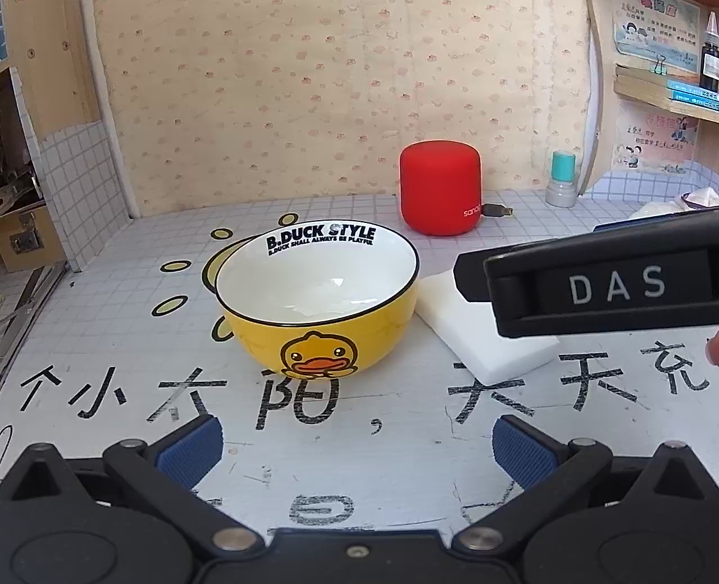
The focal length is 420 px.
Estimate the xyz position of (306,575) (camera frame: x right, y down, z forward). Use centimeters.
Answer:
(-0.8, 4.1, 5.0)

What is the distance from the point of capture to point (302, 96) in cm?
43.4

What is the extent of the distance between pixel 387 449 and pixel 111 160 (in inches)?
19.57

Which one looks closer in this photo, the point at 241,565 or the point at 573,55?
the point at 241,565

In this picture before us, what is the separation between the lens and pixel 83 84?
0.38 m

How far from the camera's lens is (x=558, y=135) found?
0.45m

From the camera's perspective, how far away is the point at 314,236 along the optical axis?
283 millimetres

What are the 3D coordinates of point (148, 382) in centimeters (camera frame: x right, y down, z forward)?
(-14.3, 5.9, 25.2)

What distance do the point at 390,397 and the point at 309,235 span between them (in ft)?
0.40

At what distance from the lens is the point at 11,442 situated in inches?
7.99

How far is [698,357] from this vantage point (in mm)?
226

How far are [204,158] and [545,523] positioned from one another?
51.6cm

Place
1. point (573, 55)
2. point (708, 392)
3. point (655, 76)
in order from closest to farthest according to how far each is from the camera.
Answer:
1. point (708, 392)
2. point (655, 76)
3. point (573, 55)

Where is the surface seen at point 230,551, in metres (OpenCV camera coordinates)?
(-0.020, 0.040, 0.053)

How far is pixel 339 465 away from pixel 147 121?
0.46m

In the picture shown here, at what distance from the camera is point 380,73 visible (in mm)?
417

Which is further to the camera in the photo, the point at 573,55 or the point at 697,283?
the point at 573,55

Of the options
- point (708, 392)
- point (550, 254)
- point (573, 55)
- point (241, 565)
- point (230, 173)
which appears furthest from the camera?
point (230, 173)

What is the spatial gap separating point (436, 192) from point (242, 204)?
0.853ft

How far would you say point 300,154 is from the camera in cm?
47.8

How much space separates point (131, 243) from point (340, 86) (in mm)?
302

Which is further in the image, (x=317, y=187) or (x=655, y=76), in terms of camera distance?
(x=317, y=187)

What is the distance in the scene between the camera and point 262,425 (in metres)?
0.22
